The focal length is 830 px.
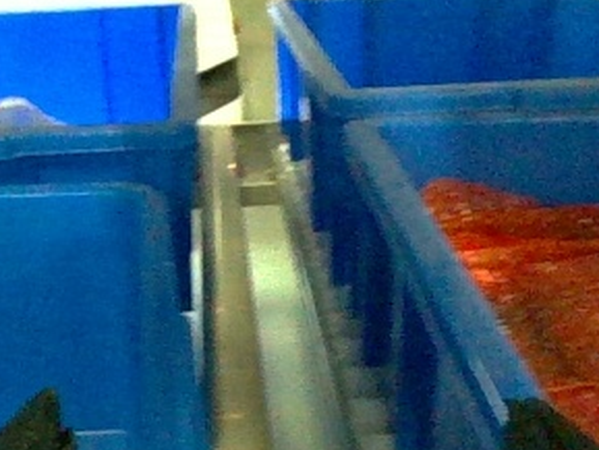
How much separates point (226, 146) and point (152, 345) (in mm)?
612

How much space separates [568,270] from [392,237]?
11.9 cm

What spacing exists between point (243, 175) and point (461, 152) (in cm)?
46.6

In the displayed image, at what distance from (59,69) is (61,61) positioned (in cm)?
1.0

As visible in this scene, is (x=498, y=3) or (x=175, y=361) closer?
(x=175, y=361)

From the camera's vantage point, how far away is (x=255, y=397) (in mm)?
543

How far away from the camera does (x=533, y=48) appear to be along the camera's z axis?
101.0 centimetres

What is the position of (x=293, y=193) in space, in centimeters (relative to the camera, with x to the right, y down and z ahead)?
(-0.8, -3.0, 80.7)

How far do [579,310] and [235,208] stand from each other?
391 mm

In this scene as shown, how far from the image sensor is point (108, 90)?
37.47 inches

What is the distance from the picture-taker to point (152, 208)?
406 mm

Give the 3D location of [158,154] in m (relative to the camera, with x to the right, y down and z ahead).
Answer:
(-0.089, -0.044, 0.517)

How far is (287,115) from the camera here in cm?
89.4

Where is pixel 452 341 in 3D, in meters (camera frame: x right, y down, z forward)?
(0.054, 0.042, 0.304)

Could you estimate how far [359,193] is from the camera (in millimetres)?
502

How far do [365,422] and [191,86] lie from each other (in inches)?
11.54

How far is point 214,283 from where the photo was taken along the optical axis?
25.19 inches

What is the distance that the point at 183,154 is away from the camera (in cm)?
52.2

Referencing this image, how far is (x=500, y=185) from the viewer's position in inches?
21.54
